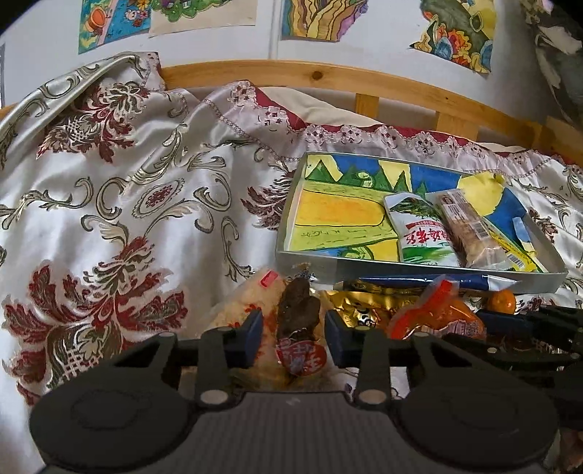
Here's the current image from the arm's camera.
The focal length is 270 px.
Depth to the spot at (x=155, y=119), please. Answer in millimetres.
320
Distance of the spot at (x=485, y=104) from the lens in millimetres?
488
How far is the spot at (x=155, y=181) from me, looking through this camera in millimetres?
305
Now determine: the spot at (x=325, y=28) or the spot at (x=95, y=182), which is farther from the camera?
spot at (x=325, y=28)
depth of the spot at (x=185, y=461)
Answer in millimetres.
37
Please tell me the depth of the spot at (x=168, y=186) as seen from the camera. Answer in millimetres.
288
